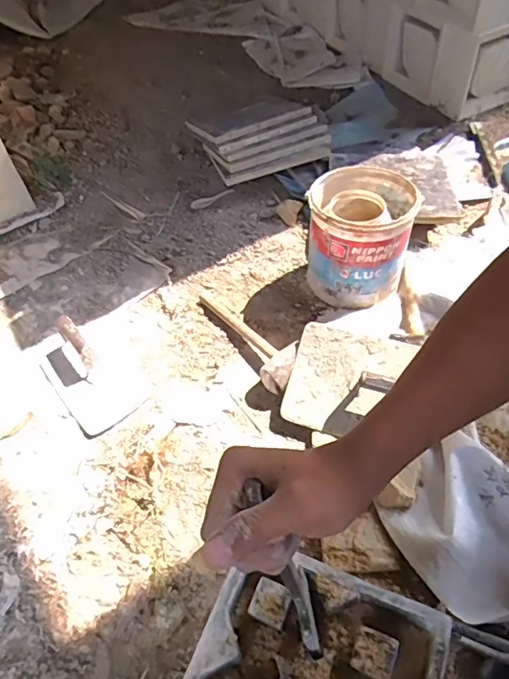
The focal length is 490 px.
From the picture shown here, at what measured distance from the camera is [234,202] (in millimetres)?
1142

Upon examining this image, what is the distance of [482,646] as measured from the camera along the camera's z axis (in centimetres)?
53.5

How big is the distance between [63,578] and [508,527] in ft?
1.948

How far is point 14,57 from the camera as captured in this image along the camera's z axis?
168.1 cm

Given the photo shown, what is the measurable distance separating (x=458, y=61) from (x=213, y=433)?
104.5cm

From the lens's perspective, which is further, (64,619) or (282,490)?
(64,619)

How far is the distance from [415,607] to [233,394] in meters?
0.432

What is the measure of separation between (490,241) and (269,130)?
0.544 m

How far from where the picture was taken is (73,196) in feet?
4.059

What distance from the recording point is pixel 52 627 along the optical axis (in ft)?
2.105

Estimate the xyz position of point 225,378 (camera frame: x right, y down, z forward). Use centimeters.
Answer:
(-5.1, 6.8, 86.0)

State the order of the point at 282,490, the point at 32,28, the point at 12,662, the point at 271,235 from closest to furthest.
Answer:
1. the point at 282,490
2. the point at 12,662
3. the point at 271,235
4. the point at 32,28

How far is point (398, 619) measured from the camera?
0.530 metres

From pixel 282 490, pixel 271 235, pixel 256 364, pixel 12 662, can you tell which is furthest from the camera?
pixel 271 235

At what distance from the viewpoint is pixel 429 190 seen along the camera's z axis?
3.319 feet

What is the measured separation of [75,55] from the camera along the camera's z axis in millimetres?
1699

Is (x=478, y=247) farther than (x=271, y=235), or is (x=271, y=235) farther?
(x=271, y=235)

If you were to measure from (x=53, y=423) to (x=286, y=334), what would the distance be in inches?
16.98

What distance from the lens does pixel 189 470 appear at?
0.758m

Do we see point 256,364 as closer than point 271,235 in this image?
Yes

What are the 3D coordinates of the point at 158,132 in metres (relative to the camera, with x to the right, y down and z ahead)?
(-0.265, -0.572, 1.369)

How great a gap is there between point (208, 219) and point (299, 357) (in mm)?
480

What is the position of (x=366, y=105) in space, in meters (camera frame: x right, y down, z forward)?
(0.307, -0.643, 1.365)
